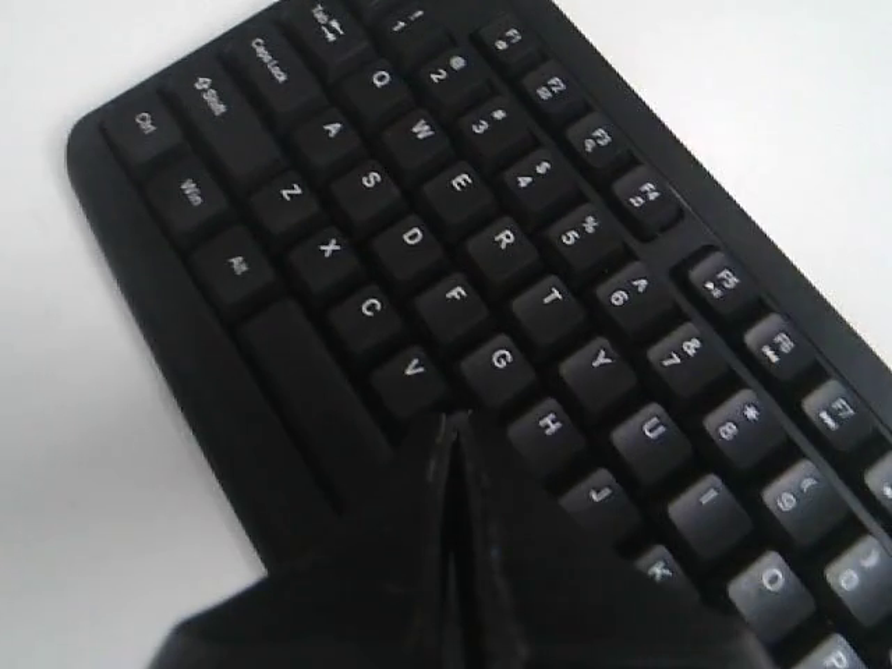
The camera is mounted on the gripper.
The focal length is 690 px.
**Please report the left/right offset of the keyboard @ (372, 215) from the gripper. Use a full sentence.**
Centering the tool tip on the keyboard @ (372, 215) calls for a sideways translation of 1.9cm to the left.

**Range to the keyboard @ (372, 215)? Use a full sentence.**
The estimated depth of the keyboard @ (372, 215) from the camera is 17.5cm.

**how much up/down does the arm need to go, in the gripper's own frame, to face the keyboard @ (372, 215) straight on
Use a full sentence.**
The up/down move of the end effector in its own frame that lines it up with the keyboard @ (372, 215) is 3.4cm up.

